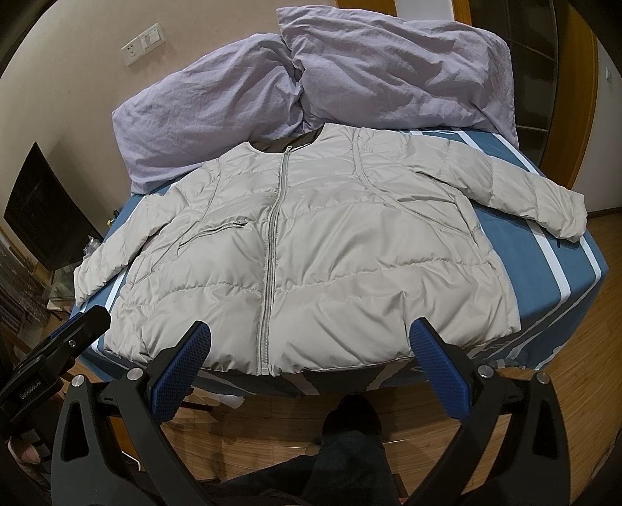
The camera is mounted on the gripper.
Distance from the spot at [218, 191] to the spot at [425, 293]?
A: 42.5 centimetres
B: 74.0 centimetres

A

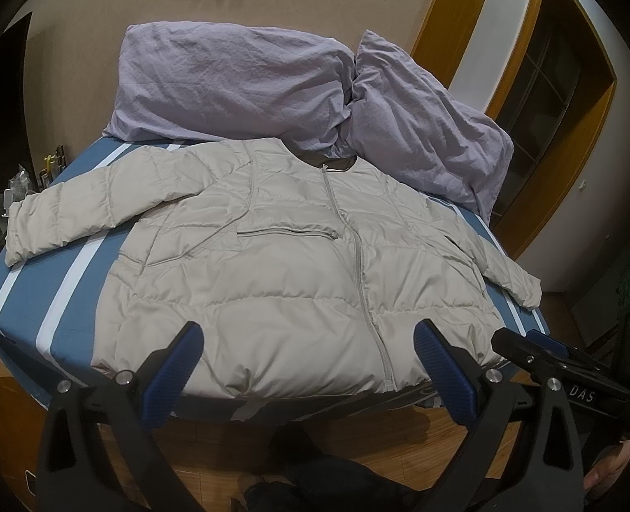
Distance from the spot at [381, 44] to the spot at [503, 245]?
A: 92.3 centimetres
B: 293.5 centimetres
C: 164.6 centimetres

C

